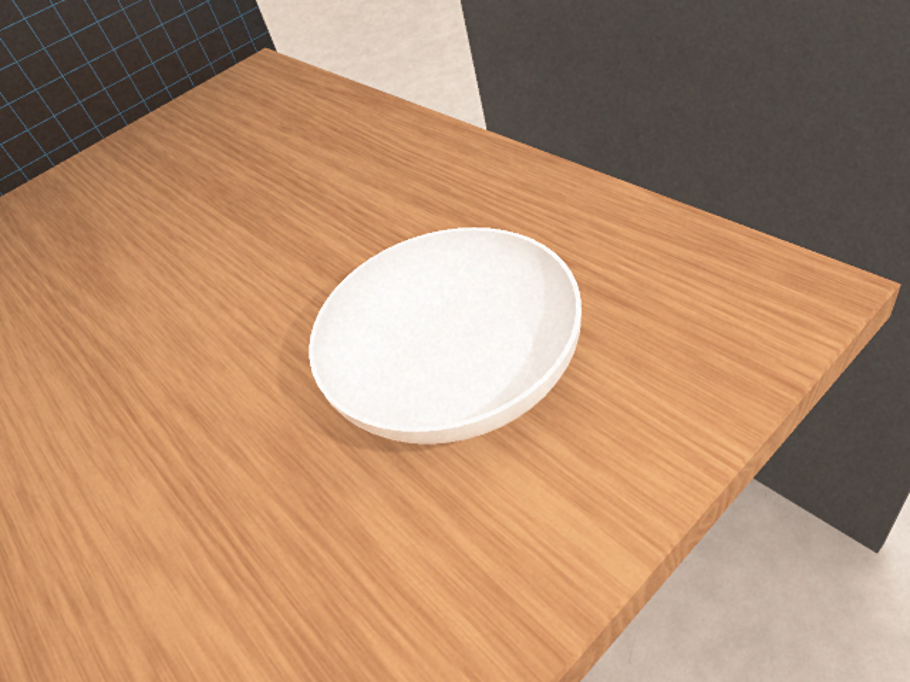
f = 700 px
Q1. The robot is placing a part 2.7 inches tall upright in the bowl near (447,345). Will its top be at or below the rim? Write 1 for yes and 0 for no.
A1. 0

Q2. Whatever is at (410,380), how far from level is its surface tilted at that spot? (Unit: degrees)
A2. 0 deg

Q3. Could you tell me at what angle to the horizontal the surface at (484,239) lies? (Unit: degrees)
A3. 82 deg

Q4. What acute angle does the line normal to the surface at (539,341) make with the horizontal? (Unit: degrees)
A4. 63 deg

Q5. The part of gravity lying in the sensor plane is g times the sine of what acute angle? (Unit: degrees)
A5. 44 deg

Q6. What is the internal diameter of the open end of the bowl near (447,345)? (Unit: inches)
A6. 5.9 inches

